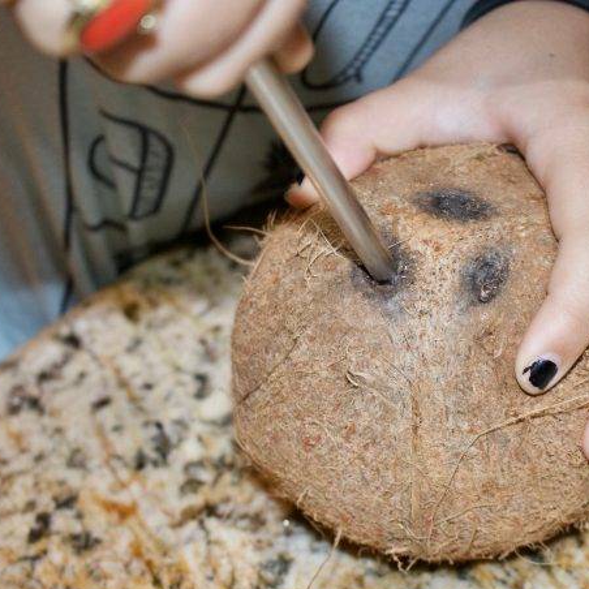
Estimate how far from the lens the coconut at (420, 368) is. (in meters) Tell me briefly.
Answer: Looks like 0.395 m.
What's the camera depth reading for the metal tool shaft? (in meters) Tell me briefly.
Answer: 0.360 m or so.
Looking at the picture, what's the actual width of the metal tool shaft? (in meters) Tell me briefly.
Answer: Around 0.007 m across.
